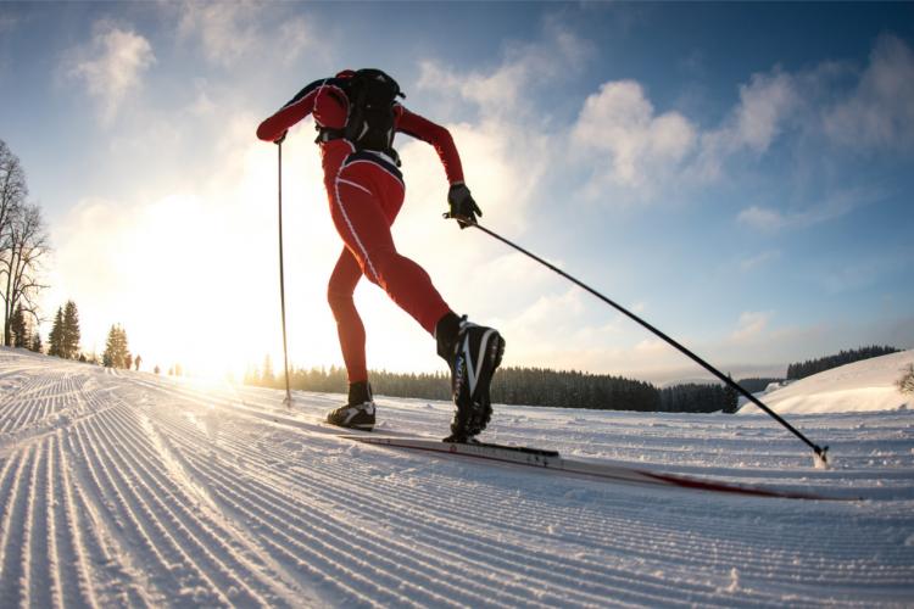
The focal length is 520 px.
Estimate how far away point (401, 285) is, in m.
1.627
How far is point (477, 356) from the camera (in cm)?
146.3
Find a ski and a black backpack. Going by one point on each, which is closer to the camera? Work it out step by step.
Ski: pixel (573, 467), depth ≈ 130.6 cm
Black backpack: pixel (371, 110), depth ≈ 211.5 cm
Compare the depths: 130.6 < 211.5
Closer: ski
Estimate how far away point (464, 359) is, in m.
1.469
